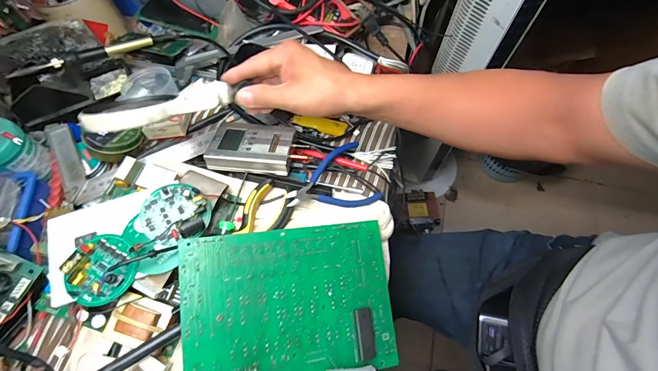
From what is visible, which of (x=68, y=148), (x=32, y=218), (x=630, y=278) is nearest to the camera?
(x=630, y=278)

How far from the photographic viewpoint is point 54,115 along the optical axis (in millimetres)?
483

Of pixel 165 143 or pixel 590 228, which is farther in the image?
pixel 590 228

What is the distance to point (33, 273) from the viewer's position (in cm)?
36.2

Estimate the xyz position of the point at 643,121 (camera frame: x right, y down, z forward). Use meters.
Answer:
(0.239, -0.049, 0.260)

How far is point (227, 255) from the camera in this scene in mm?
353

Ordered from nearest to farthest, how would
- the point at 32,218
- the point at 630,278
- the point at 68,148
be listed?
the point at 630,278 < the point at 32,218 < the point at 68,148

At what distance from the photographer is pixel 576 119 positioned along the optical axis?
0.332 metres

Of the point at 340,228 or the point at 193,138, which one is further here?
the point at 193,138

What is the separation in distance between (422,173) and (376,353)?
33.52 inches

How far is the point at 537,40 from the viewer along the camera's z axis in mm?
1221

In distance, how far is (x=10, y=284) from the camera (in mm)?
351

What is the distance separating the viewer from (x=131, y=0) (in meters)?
0.541

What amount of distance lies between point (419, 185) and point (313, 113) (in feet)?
2.829

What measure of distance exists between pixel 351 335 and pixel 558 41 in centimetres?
130.7

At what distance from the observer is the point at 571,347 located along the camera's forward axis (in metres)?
0.330

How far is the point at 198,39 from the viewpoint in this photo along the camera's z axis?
520mm

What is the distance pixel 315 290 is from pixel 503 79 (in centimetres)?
29.9

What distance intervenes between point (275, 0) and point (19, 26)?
383mm

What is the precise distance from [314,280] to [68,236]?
26.9 cm

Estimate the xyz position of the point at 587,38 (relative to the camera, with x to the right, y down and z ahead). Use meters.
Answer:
(0.862, -0.490, 1.139)

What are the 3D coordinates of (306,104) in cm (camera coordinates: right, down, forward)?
(-2.4, -8.4, 35.8)

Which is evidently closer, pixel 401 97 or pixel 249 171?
pixel 401 97
